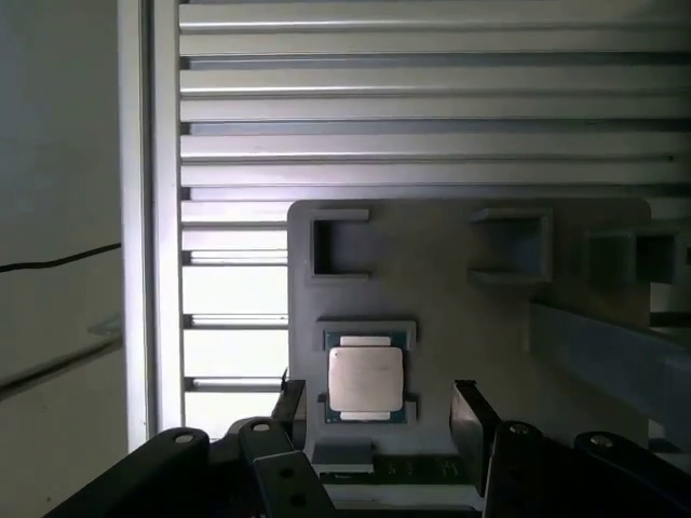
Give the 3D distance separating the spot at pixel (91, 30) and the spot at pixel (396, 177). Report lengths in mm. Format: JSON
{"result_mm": 1228}
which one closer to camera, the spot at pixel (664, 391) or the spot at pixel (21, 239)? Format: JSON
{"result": "spot at pixel (664, 391)"}
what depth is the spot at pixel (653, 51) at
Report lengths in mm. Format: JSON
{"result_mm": 254}
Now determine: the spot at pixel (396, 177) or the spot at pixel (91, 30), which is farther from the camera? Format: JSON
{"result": "spot at pixel (91, 30)"}
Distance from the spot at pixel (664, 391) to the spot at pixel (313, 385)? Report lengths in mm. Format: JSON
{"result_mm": 177}
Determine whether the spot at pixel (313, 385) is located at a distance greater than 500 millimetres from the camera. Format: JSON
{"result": false}
